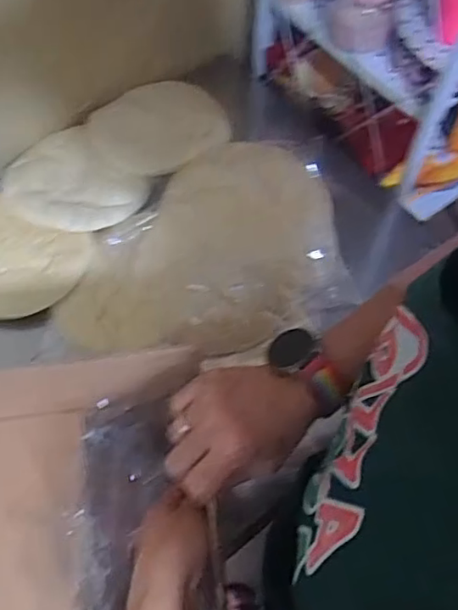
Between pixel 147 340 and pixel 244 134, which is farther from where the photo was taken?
pixel 244 134

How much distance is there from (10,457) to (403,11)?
742 millimetres

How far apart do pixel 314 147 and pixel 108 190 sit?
28.4 centimetres

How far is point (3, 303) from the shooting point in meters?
0.757

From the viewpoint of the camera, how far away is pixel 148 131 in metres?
0.856

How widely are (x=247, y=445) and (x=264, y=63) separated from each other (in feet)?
2.482

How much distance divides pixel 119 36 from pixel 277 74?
0.251 metres

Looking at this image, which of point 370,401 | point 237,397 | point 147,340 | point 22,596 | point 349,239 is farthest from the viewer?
point 349,239

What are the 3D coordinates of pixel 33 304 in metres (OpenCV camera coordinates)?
(-0.248, -0.001, 0.759)

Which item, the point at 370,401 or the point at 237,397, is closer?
the point at 370,401

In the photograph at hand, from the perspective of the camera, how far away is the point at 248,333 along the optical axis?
731 mm

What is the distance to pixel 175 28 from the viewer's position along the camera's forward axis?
2.950ft

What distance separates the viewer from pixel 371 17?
764mm

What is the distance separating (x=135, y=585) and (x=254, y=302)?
1.360 ft

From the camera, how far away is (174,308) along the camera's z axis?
72.9cm

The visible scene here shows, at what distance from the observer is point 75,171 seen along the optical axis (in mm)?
824

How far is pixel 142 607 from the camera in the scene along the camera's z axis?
360mm

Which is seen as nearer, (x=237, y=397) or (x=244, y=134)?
(x=237, y=397)

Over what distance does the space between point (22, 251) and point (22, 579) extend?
0.428m

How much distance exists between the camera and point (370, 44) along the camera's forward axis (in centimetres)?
79.4

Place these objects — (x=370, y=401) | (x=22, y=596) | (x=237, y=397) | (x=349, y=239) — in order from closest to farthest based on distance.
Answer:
(x=370, y=401), (x=237, y=397), (x=22, y=596), (x=349, y=239)

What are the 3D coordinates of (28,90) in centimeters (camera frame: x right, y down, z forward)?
(-28.2, -30.2, 83.0)

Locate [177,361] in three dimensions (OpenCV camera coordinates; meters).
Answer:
(-0.041, 0.045, 0.477)
